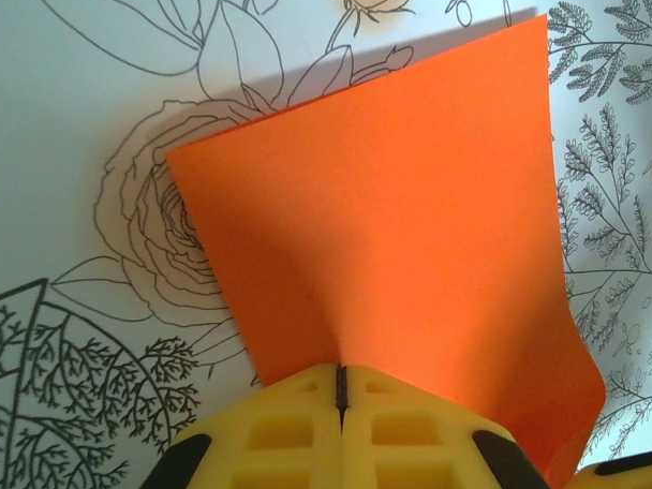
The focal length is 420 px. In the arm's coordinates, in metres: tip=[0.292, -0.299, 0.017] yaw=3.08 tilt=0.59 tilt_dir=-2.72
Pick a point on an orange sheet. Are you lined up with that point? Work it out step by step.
Orange sheet: pixel (375, 221)
Going straight down, the gripper lands at: (336, 382)
Error right in the image ≈ 0.009 m
Error up in the image ≈ 0.037 m
Image right, in the arm's axes = (cos(yaw), sin(yaw)) = (cos(3.08), sin(3.08)) = (-0.998, 0.062)
Image up, in the arm's axes = (-sin(yaw), cos(yaw)) = (-0.062, -0.998)
Move = error right × image right + error up × image up = 0.009 × (-0.998, 0.062) + 0.037 × (-0.062, -0.998) = (-0.011, -0.036) m
New position = tip + move = (0.292, -0.299) + (-0.011, -0.036) = (0.281, -0.335) m
Length of the move = √((-0.011)² + (-0.036)²) = 0.038 m
Lined up (within 0.02 m)? 0.038 ≥ 0.02, so no
